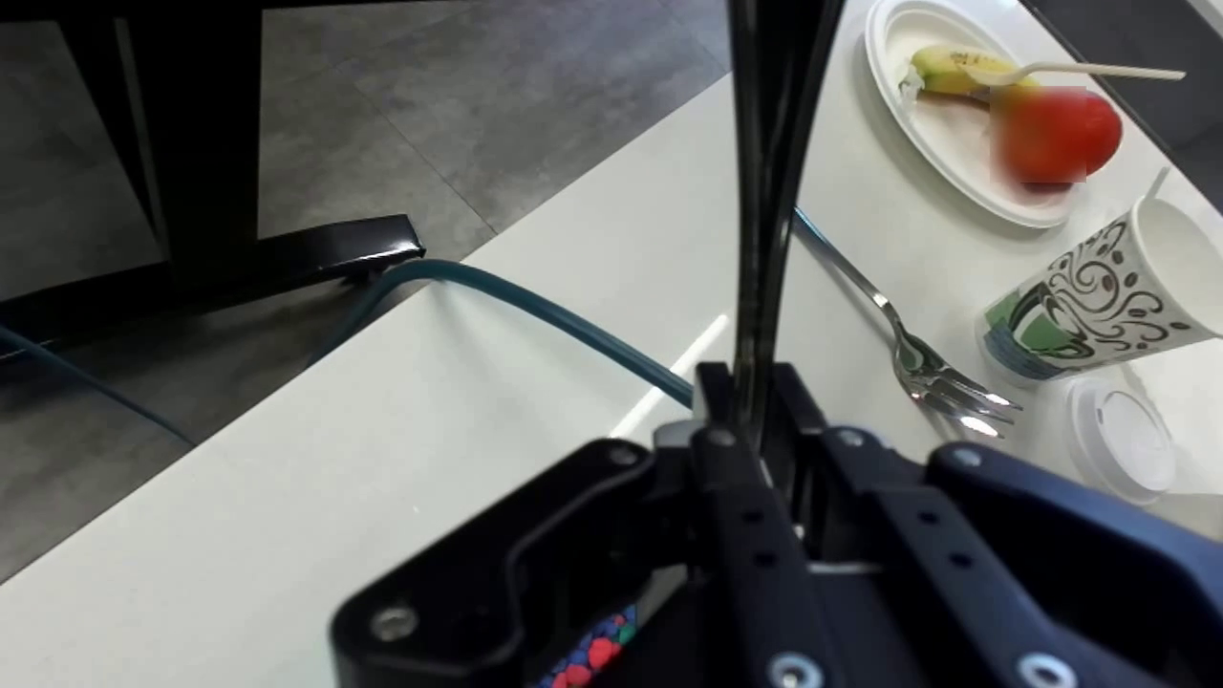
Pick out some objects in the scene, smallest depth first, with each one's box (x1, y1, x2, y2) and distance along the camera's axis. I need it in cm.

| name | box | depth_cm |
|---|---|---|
| patterned paper cup | [976, 198, 1223, 386] | 36.1 |
| silver metal fork | [794, 207, 1022, 439] | 41.6 |
| white plastic lid | [1067, 378, 1176, 505] | 45.3 |
| red apple | [996, 88, 1122, 183] | 52.9 |
| yellow banana | [911, 45, 1041, 95] | 53.2 |
| white plastic utensil | [959, 62, 1186, 87] | 54.2 |
| white plate | [864, 0, 1078, 228] | 54.6 |

